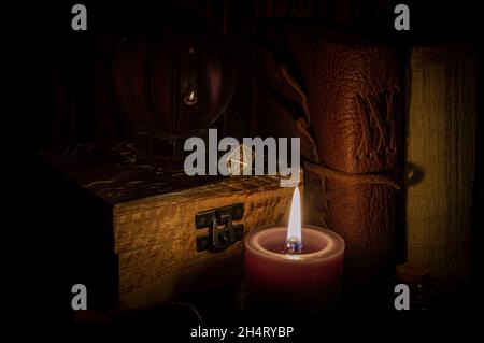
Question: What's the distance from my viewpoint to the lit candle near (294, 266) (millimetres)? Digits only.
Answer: 600

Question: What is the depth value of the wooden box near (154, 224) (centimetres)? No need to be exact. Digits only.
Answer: 66

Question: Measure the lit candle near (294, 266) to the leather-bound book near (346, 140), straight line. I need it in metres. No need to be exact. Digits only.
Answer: 0.12

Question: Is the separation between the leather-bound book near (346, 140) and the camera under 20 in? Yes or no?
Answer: No

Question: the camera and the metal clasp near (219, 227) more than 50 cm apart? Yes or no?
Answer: Yes

